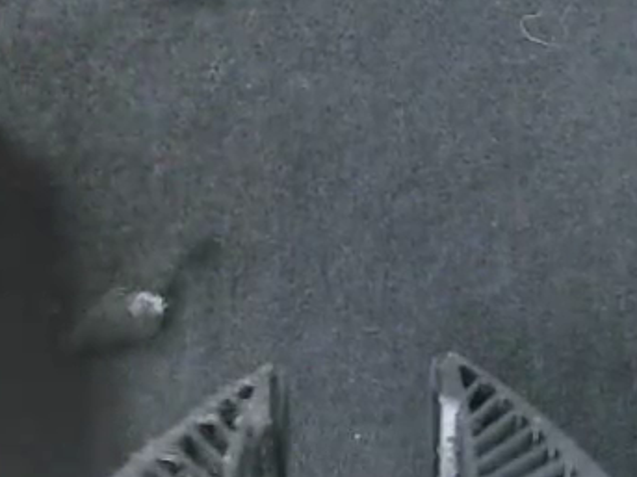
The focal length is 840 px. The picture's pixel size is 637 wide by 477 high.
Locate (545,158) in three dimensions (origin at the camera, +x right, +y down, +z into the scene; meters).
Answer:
(0.058, -0.020, 0.213)

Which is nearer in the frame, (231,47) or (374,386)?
(374,386)

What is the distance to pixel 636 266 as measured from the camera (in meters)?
0.203

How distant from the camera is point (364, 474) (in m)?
0.187

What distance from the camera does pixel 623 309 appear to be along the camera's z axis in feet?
0.655

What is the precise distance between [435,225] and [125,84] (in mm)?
86

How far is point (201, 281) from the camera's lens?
0.661 feet

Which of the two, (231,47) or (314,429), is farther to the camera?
(231,47)

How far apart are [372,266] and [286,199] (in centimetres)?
2.7

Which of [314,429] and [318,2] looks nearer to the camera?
[314,429]

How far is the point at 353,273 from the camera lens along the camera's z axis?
0.664ft

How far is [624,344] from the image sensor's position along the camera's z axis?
0.197 meters

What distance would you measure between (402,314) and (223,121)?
0.219ft

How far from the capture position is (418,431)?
190mm

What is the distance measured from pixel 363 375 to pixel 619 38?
0.378 feet

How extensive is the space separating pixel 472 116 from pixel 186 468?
0.139 meters

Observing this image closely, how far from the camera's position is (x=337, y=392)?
19.3 centimetres

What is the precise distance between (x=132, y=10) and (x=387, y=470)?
13.5cm

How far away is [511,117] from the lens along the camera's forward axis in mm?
217

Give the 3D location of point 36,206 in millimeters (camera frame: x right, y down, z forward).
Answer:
(-68, -7, 208)

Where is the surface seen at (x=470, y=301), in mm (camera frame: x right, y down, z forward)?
(37, 15, 200)
